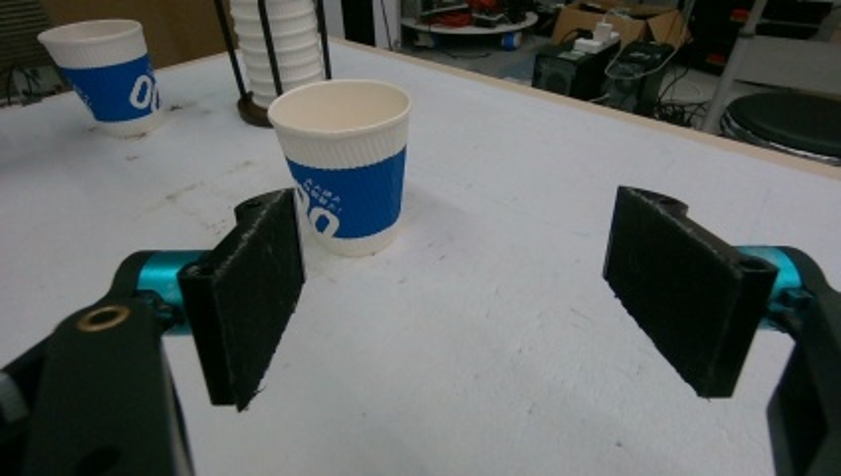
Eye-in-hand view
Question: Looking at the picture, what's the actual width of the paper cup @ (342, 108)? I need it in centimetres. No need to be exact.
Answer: 6cm

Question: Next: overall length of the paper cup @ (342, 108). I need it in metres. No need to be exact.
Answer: 0.11m

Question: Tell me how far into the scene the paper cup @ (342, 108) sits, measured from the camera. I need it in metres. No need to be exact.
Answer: 0.27m

